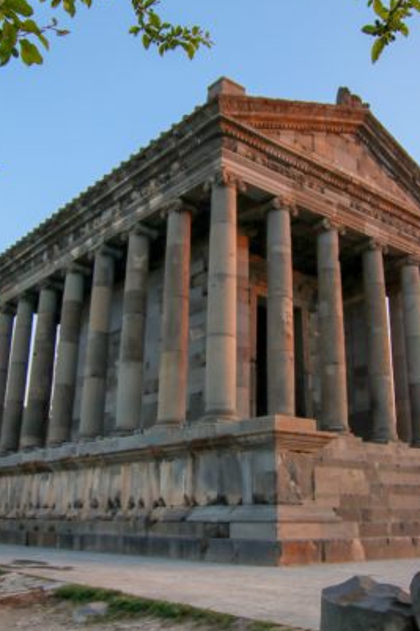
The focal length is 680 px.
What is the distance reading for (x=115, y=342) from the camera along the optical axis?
22084mm

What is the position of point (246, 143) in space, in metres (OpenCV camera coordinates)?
(0.89, -4.19, 16.40)

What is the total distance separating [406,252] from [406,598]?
17708 millimetres

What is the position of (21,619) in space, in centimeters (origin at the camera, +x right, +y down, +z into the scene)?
(-184, 295, 685)

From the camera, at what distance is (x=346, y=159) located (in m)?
19.6

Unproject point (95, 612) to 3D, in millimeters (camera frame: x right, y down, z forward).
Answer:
(-1093, 2834, 6693)

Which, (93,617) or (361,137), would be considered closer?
(93,617)

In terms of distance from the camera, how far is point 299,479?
1203 cm

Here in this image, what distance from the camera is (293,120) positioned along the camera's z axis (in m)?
17.9

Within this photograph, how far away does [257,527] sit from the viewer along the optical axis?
11.3 meters

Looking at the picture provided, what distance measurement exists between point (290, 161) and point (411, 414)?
8.08 metres

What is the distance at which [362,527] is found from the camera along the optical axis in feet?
41.1

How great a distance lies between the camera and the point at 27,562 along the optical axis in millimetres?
11279

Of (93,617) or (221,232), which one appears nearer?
(93,617)

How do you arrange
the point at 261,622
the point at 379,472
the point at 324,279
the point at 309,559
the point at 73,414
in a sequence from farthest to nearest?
1. the point at 73,414
2. the point at 324,279
3. the point at 379,472
4. the point at 309,559
5. the point at 261,622

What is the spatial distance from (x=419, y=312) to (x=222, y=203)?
25.0 ft

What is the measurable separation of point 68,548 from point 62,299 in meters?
10.4

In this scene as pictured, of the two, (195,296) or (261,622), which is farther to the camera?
(195,296)

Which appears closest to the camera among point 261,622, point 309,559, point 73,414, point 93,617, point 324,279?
point 261,622

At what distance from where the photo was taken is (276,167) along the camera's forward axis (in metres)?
17.0

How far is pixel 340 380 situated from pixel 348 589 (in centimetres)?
1316

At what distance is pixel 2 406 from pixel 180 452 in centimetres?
1307

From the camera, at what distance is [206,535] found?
12349 mm
